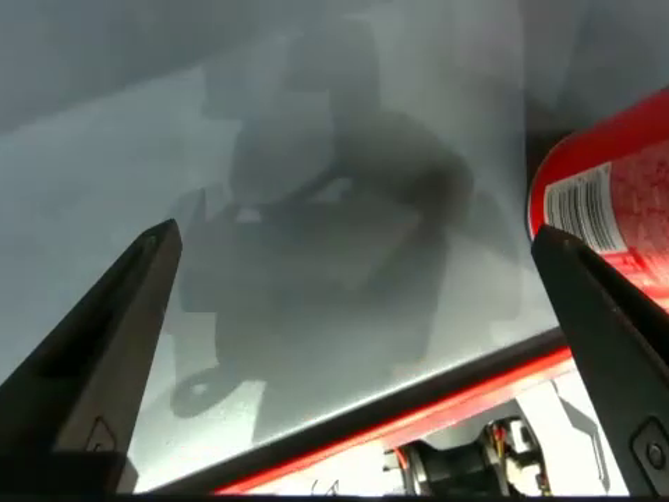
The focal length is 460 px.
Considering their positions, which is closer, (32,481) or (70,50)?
(32,481)

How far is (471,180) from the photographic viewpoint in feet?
0.52

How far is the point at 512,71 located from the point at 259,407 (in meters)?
0.15

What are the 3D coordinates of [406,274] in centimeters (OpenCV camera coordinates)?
(2.5, 0.8, 15.6)

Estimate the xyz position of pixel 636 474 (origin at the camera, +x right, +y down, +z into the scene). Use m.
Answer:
(0.057, 0.042, 0.086)

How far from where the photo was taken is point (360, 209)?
0.16 meters

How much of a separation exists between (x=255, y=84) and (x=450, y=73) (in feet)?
0.23

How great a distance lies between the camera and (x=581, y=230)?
133 mm

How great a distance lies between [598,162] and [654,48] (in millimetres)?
73

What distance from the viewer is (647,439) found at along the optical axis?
82 mm

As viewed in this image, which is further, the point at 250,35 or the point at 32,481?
the point at 250,35

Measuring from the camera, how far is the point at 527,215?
0.525 ft

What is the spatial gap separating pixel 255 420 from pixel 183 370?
30 millimetres

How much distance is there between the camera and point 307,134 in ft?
0.52

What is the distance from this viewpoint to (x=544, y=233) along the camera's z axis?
0.12 meters

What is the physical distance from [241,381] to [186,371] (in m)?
0.02

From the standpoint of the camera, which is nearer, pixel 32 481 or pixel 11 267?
pixel 32 481

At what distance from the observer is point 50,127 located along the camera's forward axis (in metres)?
0.15

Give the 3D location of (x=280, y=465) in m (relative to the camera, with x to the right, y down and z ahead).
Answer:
(-0.018, 0.071, 0.147)

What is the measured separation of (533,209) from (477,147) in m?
0.03

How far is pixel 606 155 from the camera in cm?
12.5
